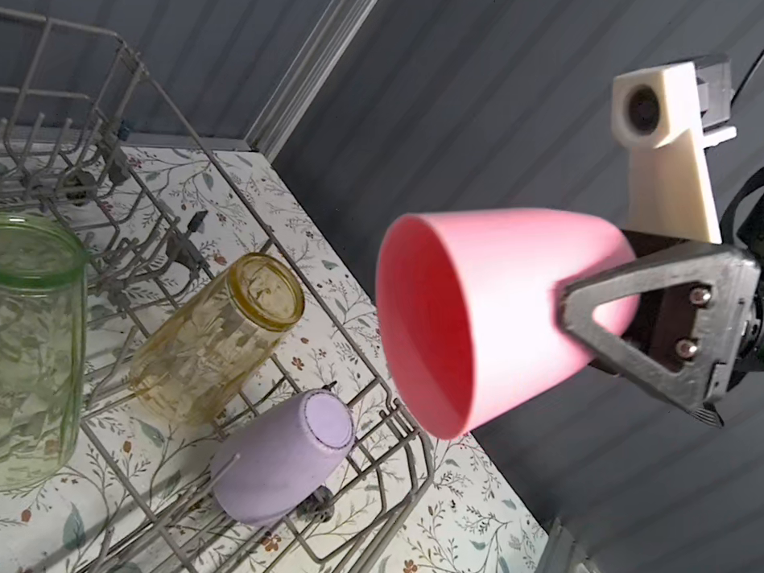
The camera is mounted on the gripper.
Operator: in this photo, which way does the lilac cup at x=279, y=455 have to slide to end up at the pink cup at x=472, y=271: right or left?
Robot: Right.
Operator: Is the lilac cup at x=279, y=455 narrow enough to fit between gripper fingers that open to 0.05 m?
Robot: No.
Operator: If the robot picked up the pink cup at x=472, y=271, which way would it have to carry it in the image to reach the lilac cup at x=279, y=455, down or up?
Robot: Down.
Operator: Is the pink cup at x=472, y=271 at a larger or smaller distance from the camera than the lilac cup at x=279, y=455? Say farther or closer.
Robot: Closer.
